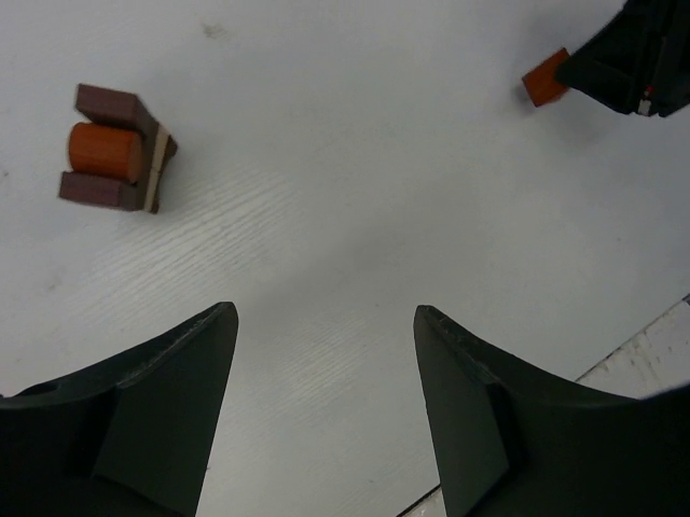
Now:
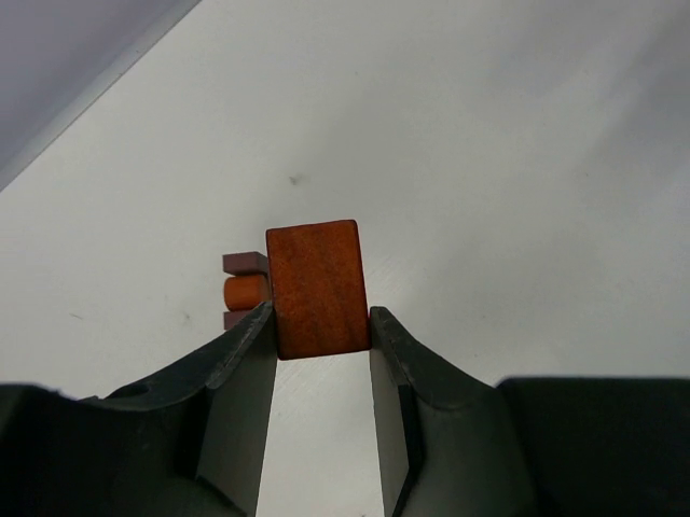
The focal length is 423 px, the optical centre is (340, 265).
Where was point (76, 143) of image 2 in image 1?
out of view
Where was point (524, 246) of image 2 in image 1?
[458, 199]
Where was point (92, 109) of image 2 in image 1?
out of view
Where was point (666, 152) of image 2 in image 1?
[611, 144]
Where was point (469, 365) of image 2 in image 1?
[368, 316]
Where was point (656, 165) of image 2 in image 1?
[598, 154]
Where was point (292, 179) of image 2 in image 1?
[207, 28]
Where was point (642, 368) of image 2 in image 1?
[528, 351]
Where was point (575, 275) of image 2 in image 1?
[497, 244]
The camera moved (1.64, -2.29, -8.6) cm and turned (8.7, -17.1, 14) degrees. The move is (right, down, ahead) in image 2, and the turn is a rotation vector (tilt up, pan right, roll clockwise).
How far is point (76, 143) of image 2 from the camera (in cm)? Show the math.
Same point in image 1: out of view, so can't triangulate
Depth by eye ~ 51.1 cm
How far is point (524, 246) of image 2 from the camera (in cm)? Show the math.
Same point in image 1: (458, 199)
Lens distortion: small
With the camera's turn undone = (458, 199) rotated by (-8.7, 17.1, -14) degrees = (591, 213)
Disparity in x = 591 - 524 = 67 px
Pixels from centre = 591 - 340 = 251 px
Depth = (focal length * move right - pixels from centre * move ahead) / disparity = (423 * 1.64 - 251 * (-8.6)) / 67 = (693.72 - (-2158.6)) / 67 = 2852.32 / 67 = 42.6 cm
